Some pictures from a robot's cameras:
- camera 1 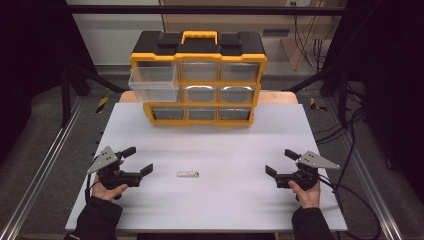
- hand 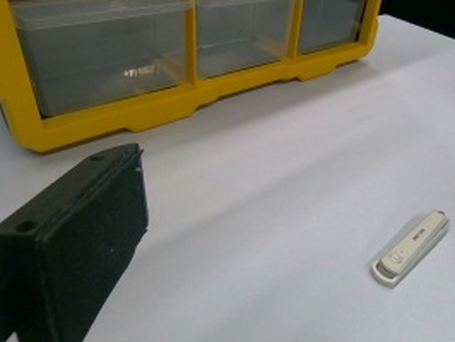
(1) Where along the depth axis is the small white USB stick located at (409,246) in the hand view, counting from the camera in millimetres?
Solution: I'd estimate 221 mm.
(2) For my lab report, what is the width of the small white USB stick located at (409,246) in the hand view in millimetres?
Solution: Somewhere near 17 mm.
